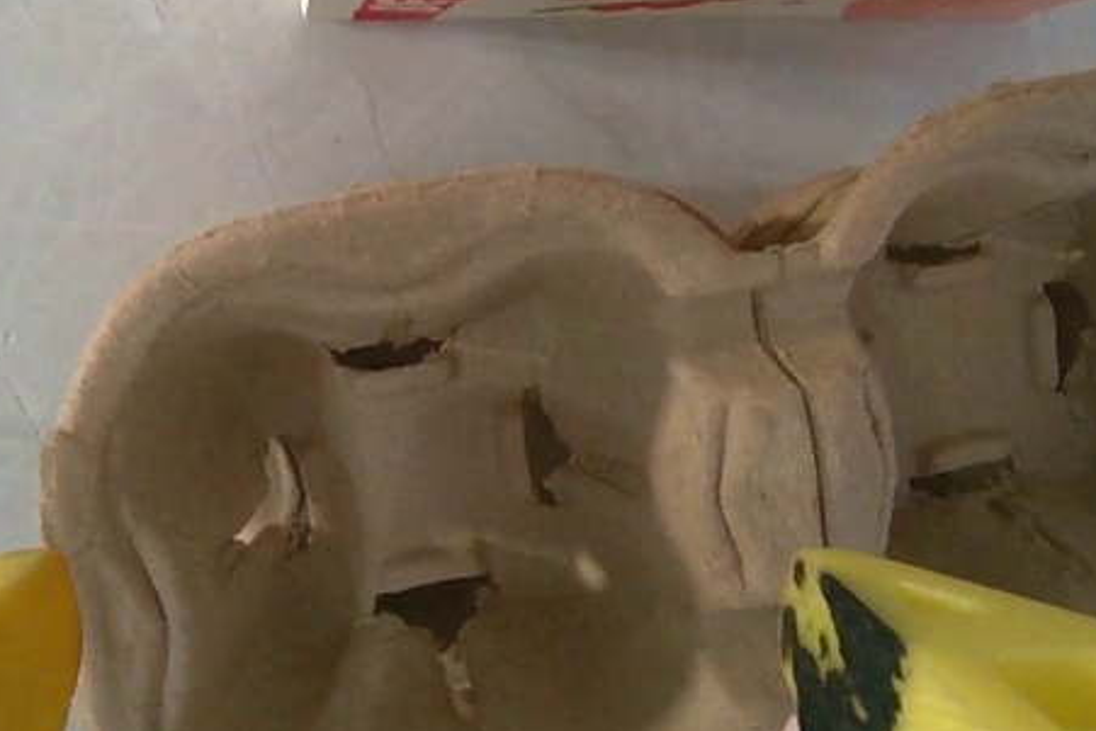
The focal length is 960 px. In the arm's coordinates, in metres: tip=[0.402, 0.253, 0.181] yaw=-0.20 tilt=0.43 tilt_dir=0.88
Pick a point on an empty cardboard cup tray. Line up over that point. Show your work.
Empty cardboard cup tray: at (453, 460)
Going straight down, the gripper lands at: (335, 408)
Offset right in the picture ≈ 0.022 m
Offset up in the picture ≈ -0.011 m
Picture right, in the arm's axes = (cos(yaw), sin(yaw)) = (cos(-0.20), sin(-0.20)) = (0.980, -0.199)
Picture up, in the arm's axes = (-sin(yaw), cos(yaw)) = (0.199, 0.980)
Move = offset right * picture right + offset up * picture up = 0.022 * (0.980, -0.199) + (-0.011) * (0.199, 0.980) = (0.019, -0.015) m
New position = tip + move = (0.402, 0.253) + (0.019, -0.015) = (0.421, 0.238) m
Length of the move = sqrt(0.019^2 + (-0.015)^2) = 0.024 m
Lined up before the move (within 0.02 m)? 0.024 >= 0.02, so no
